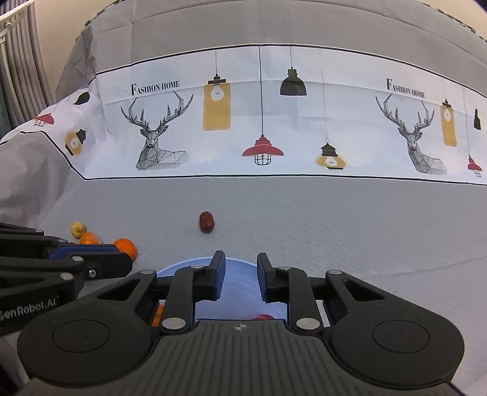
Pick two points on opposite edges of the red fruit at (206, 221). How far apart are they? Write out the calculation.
Physical size ≈ 3.2 cm
Edge pixels: (206, 211), (206, 233)
Size in the image = 233 - 211 = 22 px
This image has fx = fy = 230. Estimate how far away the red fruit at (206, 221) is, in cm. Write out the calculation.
Depth = focal length * physical size / size in the image = 230 * 3.2 / 22 = 33.5 cm
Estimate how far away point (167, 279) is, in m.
0.092
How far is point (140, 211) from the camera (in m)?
0.361
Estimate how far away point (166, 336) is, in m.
0.049
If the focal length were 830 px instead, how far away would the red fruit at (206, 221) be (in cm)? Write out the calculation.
Depth = focal length * physical size / size in the image = 830 * 3.2 / 22 = 120.7 cm
